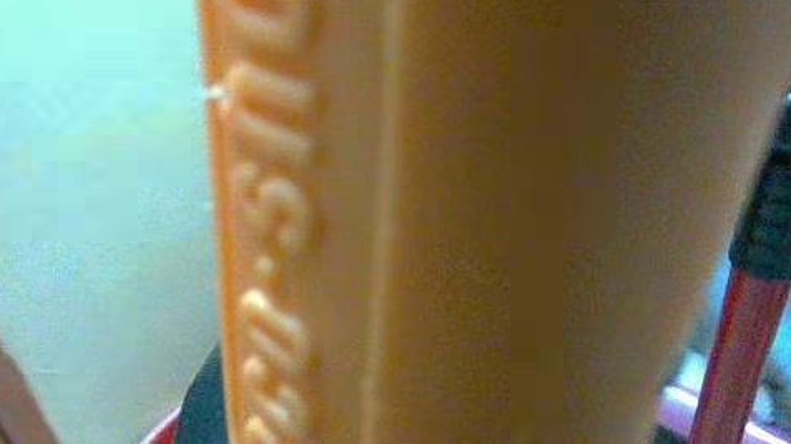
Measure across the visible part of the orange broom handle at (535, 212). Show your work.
True span: about 4.8 cm
Opposite edges: (215, 212), (738, 212)
Span in pixels = 738 - 215 = 523 px
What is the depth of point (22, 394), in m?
0.592
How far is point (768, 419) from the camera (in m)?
0.515
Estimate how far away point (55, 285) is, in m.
0.571
